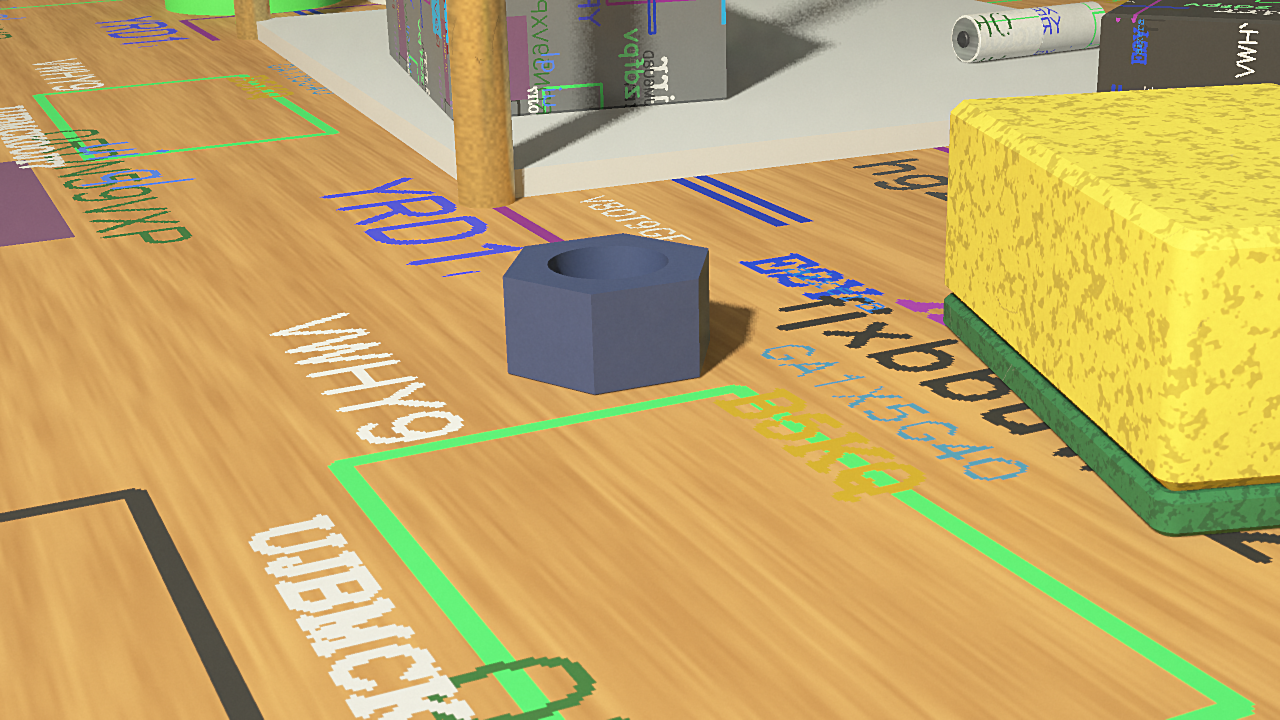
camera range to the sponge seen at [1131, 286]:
22cm
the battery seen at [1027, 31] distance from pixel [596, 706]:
38cm
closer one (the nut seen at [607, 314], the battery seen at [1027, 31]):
The nut
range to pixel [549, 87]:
46cm
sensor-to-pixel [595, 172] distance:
41cm
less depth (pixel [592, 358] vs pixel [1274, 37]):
Pixel [592, 358]
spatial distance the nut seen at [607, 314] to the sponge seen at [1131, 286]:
8cm
